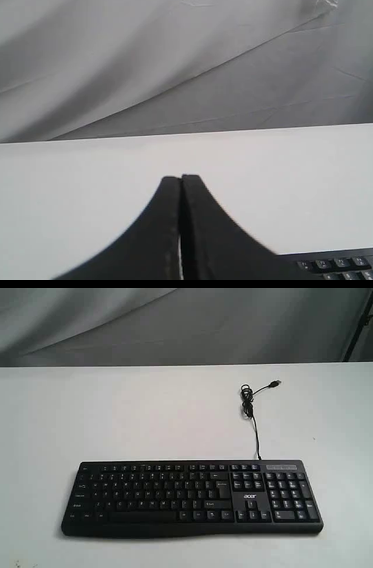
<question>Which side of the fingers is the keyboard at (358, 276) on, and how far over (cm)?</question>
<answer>11.3 cm to the right.</answer>
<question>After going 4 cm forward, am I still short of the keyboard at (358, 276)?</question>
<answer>Yes.</answer>
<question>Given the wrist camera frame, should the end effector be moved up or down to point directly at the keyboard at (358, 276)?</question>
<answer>Down.</answer>
